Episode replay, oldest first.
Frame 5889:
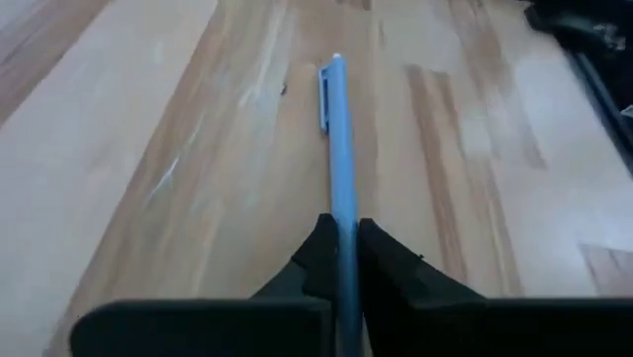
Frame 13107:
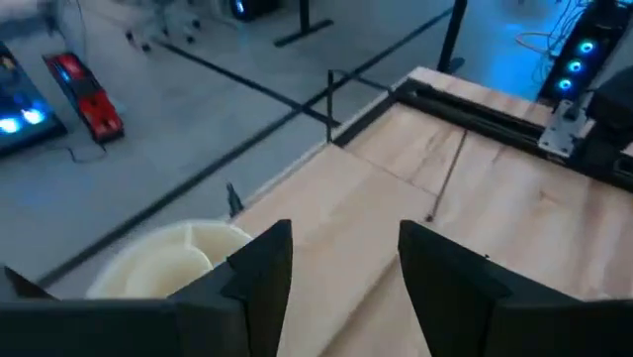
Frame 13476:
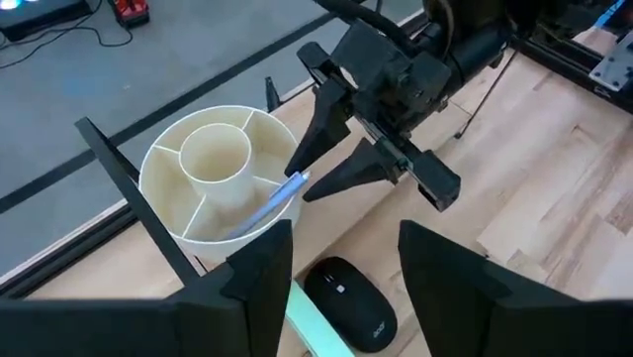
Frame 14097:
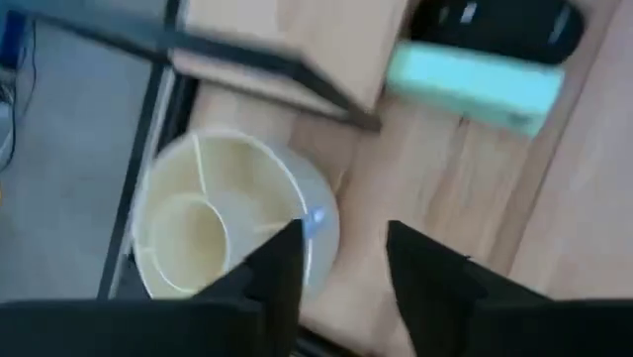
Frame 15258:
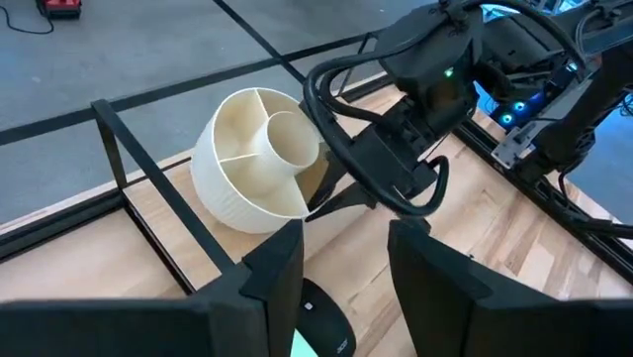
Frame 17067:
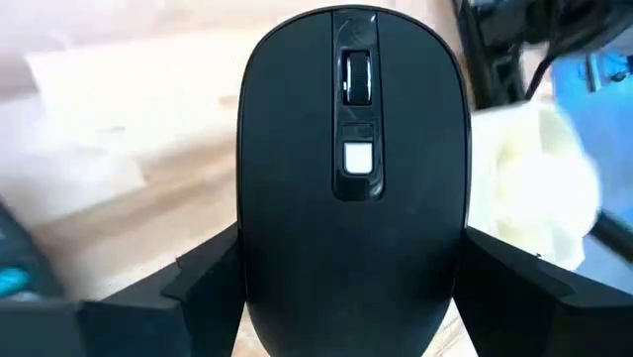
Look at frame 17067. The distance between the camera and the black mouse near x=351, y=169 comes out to 3.3 inches.
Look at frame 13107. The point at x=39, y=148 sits 77.7 inches from the camera.
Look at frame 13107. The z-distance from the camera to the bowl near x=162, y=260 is 12.1 inches.
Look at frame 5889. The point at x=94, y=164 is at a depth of 3.6 inches.
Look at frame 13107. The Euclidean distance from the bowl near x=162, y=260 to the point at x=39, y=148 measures 91.4 inches.
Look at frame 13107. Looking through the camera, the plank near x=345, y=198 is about 19.8 inches away.
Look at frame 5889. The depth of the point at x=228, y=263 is 3.5 inches.
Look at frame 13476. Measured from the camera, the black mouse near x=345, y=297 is 14.2 inches away.
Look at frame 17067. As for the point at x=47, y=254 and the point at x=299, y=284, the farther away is the point at x=47, y=254.
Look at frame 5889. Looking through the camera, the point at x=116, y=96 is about 4.0 inches away.
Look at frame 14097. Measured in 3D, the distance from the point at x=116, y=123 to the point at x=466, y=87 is 70.0 inches.
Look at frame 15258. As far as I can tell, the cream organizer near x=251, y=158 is 13.3 inches from the camera.
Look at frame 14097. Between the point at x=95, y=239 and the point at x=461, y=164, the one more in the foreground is the point at x=461, y=164.
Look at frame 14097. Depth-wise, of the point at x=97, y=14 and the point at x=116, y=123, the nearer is the point at x=97, y=14.
